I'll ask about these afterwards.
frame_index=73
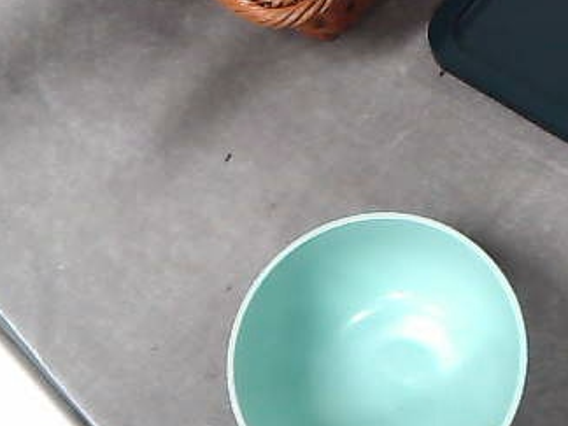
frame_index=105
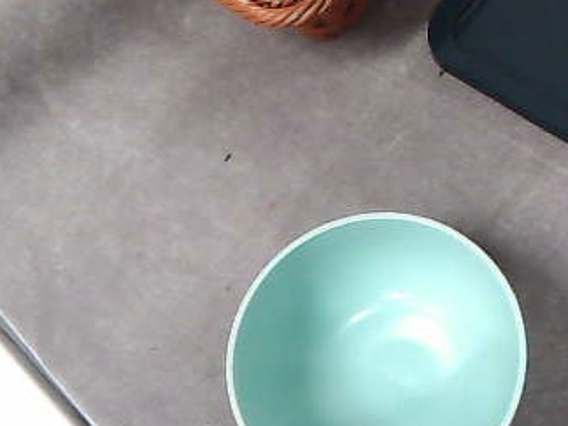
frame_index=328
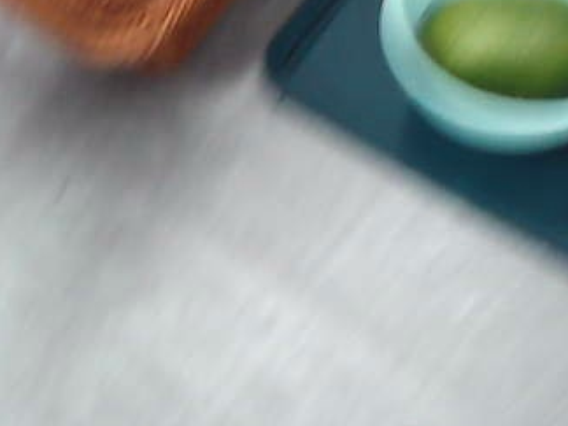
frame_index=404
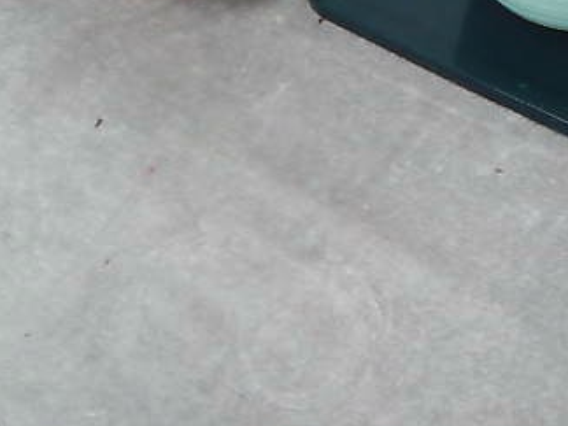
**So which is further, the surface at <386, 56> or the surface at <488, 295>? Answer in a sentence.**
Between the surface at <386, 56> and the surface at <488, 295>, the object deeper in the scene is the surface at <386, 56>.

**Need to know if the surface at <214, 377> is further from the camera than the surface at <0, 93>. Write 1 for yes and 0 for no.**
0

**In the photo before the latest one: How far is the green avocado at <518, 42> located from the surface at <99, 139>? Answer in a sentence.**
The real-world distance between the green avocado at <518, 42> and the surface at <99, 139> is approximately 218 millimetres.

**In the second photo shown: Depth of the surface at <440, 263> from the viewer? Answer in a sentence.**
The picture puts the surface at <440, 263> at a depth of 334 millimetres.

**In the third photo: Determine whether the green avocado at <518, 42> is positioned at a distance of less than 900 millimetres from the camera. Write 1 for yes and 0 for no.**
1

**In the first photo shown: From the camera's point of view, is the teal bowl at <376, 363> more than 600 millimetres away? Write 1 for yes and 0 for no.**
0

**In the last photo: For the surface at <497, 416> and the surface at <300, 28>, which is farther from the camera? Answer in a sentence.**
Out of the surface at <497, 416> and the surface at <300, 28>, the one further from the camera is the surface at <300, 28>.

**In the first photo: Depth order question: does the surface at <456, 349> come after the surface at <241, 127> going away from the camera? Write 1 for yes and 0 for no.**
0

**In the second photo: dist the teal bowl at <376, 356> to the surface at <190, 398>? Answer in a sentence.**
Measured in 3D, the distance from the teal bowl at <376, 356> to the surface at <190, 398> is 97 millimetres.

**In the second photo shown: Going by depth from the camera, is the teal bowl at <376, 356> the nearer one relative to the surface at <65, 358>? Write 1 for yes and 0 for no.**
1

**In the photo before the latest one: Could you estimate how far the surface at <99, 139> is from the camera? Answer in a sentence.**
As far as I can tell, the surface at <99, 139> is 427 millimetres from the camera.

